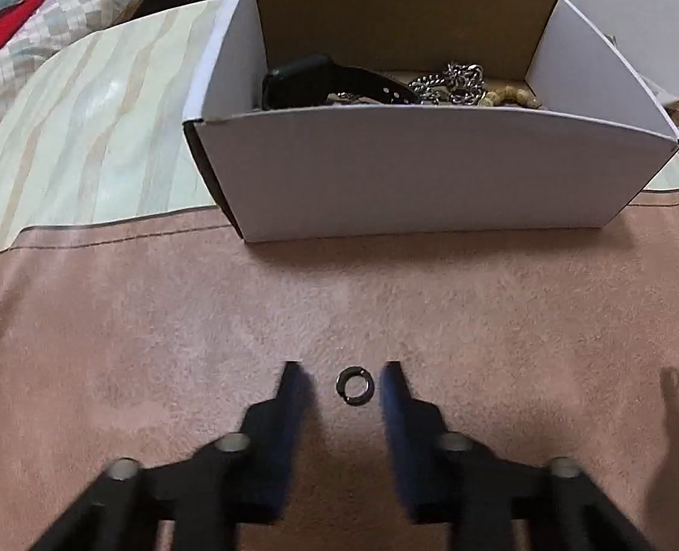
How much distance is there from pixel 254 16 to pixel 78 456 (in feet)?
0.713

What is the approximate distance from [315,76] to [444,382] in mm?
150

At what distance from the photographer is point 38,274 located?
0.143 metres

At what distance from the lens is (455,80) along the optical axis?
18.7 cm

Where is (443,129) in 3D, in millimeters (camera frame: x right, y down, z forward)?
(30, -41, 96)

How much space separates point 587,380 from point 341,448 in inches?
4.15

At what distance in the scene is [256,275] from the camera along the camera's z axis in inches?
5.74

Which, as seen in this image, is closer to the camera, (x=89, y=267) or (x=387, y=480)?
(x=387, y=480)

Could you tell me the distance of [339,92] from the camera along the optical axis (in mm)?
179

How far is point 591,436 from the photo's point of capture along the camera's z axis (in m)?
0.116

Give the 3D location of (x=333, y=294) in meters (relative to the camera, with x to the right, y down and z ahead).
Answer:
(-0.002, 0.007, 0.143)

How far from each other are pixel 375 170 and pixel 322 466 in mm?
102

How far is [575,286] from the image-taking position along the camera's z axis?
0.143m

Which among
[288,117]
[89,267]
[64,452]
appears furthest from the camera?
[89,267]

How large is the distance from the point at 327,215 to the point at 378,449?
87 mm

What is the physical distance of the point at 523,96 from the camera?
0.184 m

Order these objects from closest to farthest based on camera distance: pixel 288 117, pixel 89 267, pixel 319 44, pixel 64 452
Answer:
pixel 288 117
pixel 64 452
pixel 89 267
pixel 319 44

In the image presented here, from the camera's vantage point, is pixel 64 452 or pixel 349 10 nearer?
pixel 64 452

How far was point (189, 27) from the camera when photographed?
23.2cm

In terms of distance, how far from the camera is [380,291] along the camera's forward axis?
14.3 centimetres

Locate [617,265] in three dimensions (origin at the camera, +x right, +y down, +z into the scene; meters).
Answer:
(0.140, -0.005, 0.147)

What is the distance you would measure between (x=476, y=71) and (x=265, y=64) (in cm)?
12.5

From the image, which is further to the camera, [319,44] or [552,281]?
[319,44]
